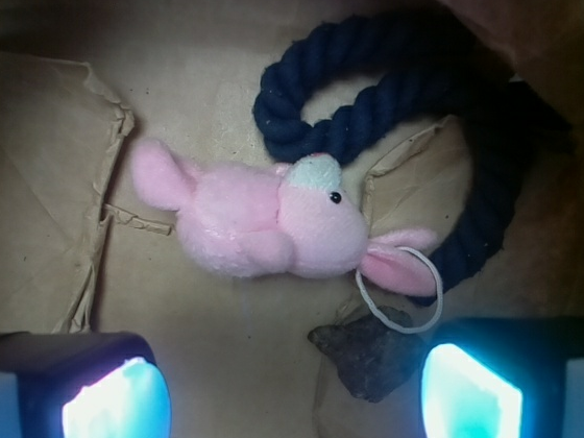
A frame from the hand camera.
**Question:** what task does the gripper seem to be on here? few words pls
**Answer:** picking up objects

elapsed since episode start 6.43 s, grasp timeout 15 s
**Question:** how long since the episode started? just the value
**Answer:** 6.43 s

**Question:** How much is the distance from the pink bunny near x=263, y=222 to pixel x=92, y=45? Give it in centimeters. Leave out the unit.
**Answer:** 9.8

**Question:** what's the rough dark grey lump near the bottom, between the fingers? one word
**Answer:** rock

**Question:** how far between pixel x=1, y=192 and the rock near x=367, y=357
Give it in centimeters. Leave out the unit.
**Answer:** 15.4

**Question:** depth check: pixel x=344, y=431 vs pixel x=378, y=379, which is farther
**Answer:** pixel x=344, y=431

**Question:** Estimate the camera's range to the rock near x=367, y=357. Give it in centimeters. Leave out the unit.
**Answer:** 11.4

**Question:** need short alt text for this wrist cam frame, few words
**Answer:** Pink plush bunny beside navy rope

